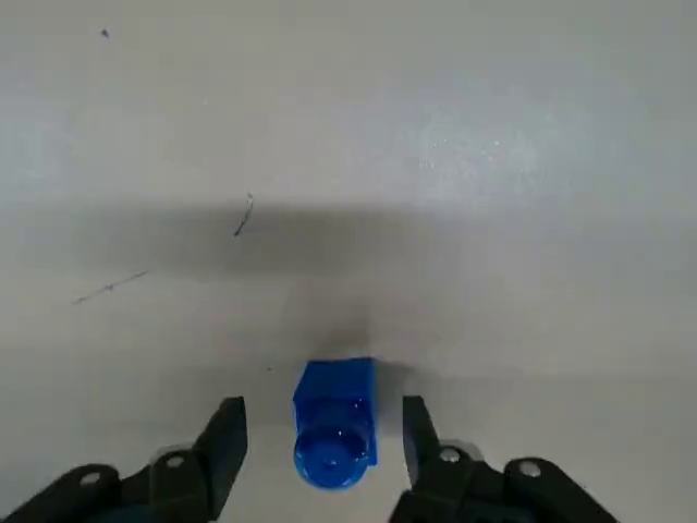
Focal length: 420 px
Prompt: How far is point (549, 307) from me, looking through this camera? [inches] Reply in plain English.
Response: From the viewpoint of this photo, point (549, 307) is 7.3in away.

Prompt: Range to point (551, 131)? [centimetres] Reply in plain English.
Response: Relative to the camera, point (551, 131) sits at a depth of 17.3cm.

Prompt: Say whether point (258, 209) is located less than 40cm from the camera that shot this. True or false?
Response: true

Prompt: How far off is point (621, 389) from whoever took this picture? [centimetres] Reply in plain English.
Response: Relative to the camera, point (621, 389) sits at a depth of 18.8cm.

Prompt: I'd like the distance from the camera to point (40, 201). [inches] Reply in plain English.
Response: Point (40, 201) has a depth from the camera of 7.6in.

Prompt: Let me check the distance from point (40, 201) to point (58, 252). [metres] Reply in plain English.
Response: distance from point (40, 201) to point (58, 252) is roughly 0.024m

